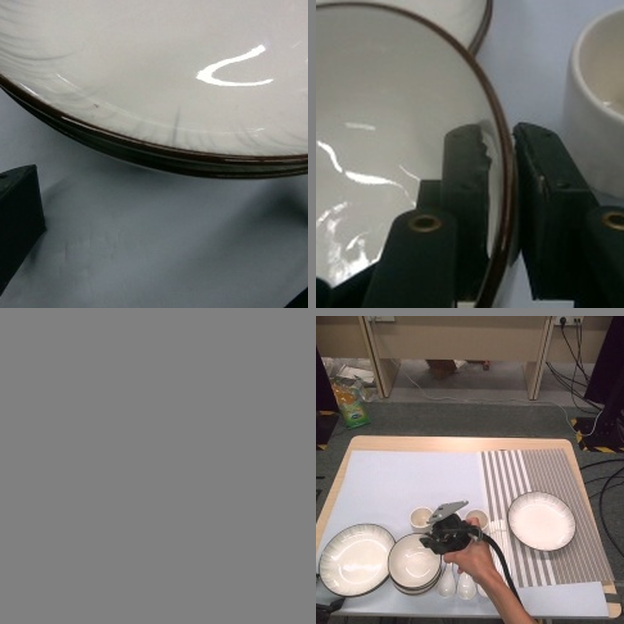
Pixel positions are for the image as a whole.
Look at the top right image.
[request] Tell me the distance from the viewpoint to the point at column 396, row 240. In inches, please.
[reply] 2.6in
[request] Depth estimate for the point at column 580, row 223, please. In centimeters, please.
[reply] 7.5cm
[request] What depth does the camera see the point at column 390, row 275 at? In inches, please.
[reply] 2.3in
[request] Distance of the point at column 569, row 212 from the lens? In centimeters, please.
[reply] 7.6cm
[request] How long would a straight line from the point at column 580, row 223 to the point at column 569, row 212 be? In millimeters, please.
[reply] 3mm
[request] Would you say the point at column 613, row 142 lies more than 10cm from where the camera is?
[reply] Yes
